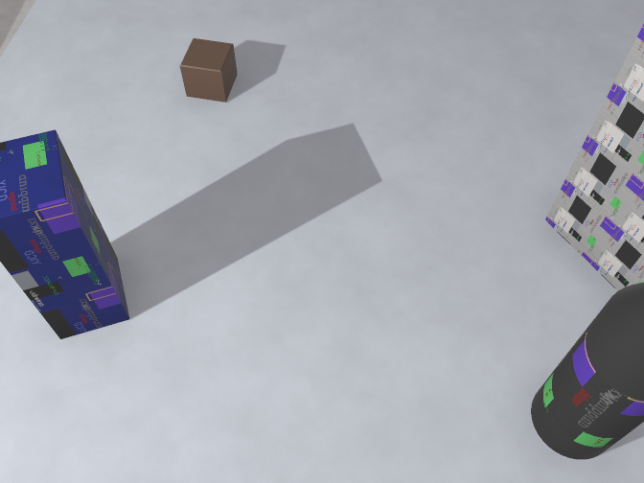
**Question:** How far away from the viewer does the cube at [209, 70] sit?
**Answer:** Somewhere near 791 millimetres.

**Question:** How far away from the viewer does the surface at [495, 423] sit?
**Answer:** Somewhere near 605 millimetres.

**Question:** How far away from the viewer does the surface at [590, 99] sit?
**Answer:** Somewhere near 839 millimetres.

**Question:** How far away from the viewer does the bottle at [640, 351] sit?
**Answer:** Somewhere near 431 millimetres.

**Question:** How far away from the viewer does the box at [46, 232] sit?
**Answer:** Somewhere near 515 millimetres.

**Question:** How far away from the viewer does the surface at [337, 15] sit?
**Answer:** Somewhere near 929 millimetres.

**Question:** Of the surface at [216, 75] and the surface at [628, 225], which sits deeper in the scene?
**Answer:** The surface at [216, 75].

